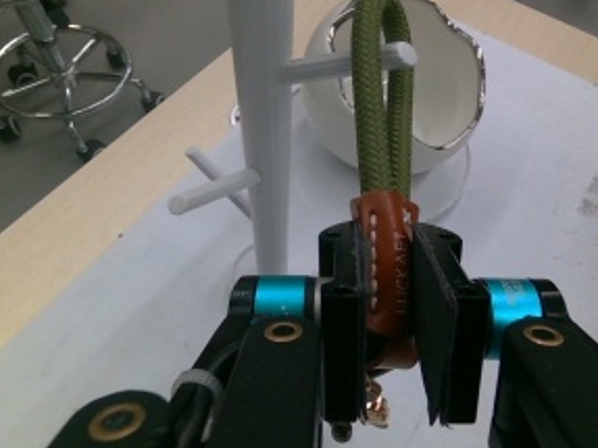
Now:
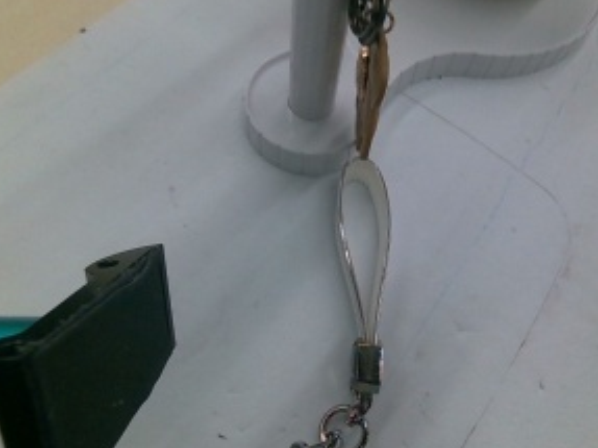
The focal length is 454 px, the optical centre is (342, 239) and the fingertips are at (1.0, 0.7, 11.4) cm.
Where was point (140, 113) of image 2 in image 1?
[162, 292]
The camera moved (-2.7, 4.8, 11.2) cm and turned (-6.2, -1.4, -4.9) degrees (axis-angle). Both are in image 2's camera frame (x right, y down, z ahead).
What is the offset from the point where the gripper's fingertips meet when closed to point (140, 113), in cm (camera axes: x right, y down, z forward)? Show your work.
Same point in image 1: (162, 292)
Lens distortion: small
Corrected for the turn = (162, 292) rotated by (6.2, 1.4, 4.9) degrees = (174, 228)
Parallax in y = 228 - 113 = 115 px
Pixels from centre = 228 - 239 = -11 px
Depth = (focal length * move down - pixels from centre * move ahead) / parallax = (454 * 4.8 - (-11) * 11.2) / 115 = (2179.2 - (-123.2)) / 115 = 2302.4 / 115 = 20.0 cm
Right of the camera = (x - centre x) * depth / focal length = (140 - 342) * 20.0 / 454 = -8.9 cm
Down from the camera = (y - centre y) * depth / focal length = (113 - 239) * 20.0 / 454 = -5.6 cm
Offset = (right, down, depth) - fingertips = (-8.9, -5.6, 20.0) - (1.0, 0.7, 11.4) = (-9.9, -6.3, 8.6) cm
Is that point where the fingertips would close? no
